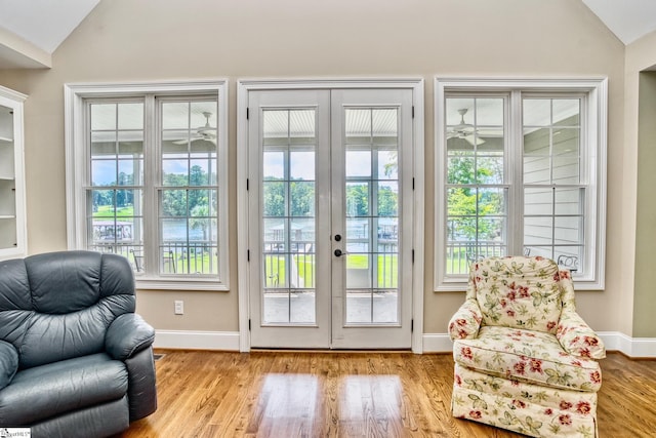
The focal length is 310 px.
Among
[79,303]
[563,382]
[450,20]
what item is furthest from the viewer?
[450,20]

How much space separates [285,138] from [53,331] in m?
2.14

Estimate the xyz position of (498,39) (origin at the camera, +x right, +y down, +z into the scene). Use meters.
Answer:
(1.50, -1.58, 2.76)

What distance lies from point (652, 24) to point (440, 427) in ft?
11.4

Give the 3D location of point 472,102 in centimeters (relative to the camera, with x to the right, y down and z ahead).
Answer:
(133, -108, 289)

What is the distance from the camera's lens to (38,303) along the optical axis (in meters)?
2.00

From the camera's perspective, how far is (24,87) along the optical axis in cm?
292

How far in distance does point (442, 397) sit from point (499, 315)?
0.71 metres

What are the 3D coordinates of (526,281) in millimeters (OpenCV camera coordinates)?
(1459, 460, 2303)

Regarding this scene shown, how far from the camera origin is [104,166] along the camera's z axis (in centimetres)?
303

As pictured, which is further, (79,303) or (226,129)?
(226,129)

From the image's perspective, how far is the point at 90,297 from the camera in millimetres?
2102

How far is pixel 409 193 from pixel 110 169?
2853 millimetres

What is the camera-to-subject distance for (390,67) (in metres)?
2.79

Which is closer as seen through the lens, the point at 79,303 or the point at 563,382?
the point at 563,382

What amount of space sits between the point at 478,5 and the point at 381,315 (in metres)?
2.86

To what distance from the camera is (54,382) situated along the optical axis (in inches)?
62.6

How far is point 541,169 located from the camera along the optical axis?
9.55ft

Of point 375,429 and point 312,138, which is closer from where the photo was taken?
point 375,429

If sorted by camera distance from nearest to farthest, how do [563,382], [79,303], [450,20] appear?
[563,382] < [79,303] < [450,20]

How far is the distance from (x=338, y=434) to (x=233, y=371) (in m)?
1.09

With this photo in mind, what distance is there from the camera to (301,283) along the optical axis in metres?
2.88

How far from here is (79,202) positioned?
2955 mm
